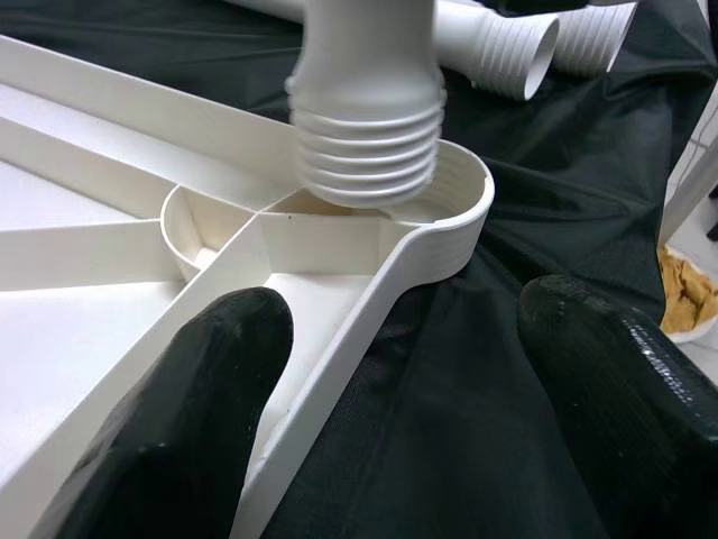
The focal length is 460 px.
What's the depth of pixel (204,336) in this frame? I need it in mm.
In camera coordinates, pixel (204,336) has a depth of 71 millimeters.
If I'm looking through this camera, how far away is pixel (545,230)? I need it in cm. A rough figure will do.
From where the picture was taken, pixel (545,230) is about 19 centimeters away.
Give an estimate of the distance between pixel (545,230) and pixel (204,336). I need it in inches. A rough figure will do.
Pixel (545,230) and pixel (204,336) are 6 inches apart.
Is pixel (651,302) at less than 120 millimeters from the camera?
no
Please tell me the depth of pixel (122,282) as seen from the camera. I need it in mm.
The camera is separated from pixel (122,282) by 174 millimeters.
